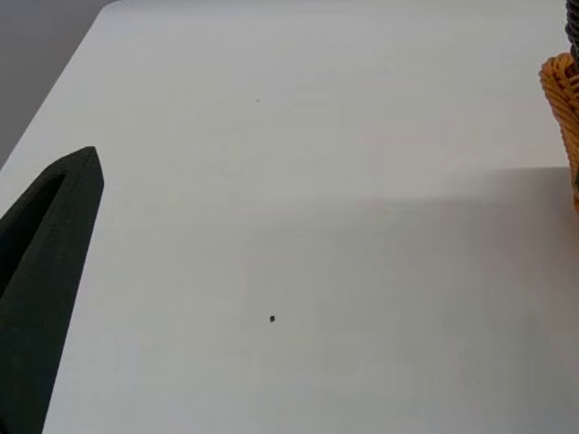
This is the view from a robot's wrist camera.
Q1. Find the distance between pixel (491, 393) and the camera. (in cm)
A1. about 32.7 centimeters

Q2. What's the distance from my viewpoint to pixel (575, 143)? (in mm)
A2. about 345 millimeters

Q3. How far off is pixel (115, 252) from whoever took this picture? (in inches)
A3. about 16.4 inches

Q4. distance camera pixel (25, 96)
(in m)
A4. about 0.834 meters

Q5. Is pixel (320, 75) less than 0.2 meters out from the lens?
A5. nope

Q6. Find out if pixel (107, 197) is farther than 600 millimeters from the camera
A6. nope

